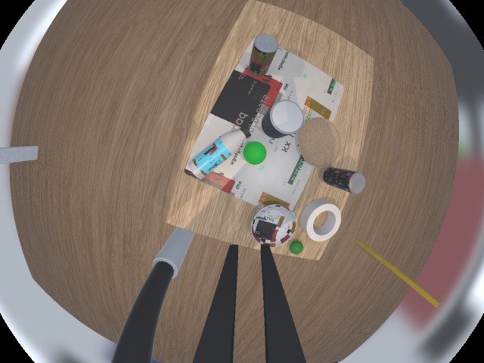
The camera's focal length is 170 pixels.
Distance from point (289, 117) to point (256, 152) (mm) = 108
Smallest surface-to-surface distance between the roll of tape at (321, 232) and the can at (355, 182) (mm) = 47
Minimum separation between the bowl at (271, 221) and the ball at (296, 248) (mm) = 27
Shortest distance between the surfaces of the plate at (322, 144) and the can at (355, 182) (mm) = 7
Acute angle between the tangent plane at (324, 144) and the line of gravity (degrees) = 90
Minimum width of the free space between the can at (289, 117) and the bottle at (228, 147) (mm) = 37
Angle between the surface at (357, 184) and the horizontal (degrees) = 0
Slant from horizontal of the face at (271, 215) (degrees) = 0
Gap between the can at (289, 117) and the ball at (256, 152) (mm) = 30
